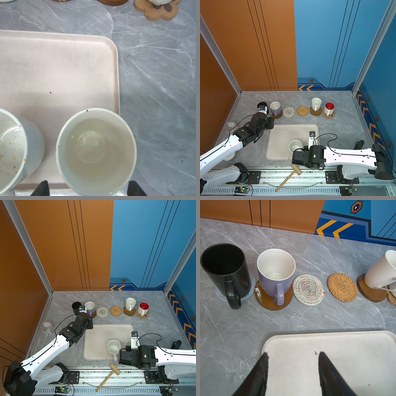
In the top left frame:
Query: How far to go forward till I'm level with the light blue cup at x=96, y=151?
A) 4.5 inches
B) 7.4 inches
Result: A)
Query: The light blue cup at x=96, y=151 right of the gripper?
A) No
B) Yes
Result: B)
